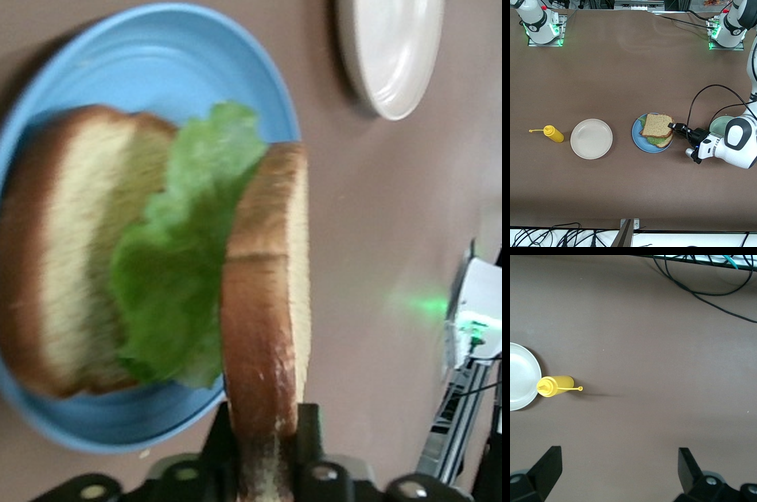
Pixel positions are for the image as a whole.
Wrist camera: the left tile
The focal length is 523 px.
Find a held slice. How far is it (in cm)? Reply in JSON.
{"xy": [269, 295], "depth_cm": 12.5}
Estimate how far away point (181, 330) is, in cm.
19.5
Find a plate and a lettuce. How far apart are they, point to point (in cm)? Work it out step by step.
Plate: pixel (135, 40), depth: about 21.3 cm
Lettuce: pixel (189, 242), depth: about 17.9 cm
Gap across the image: about 8.8 cm
Depth gap = 21.3 - 17.9 = 3.4 cm
Total distance = sqrt(gap across the image^2 + depth gap^2) = sqrt(8.8^2 + 3.4^2) = 9.4 cm
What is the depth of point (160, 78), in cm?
23.5
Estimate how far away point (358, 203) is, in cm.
48.2
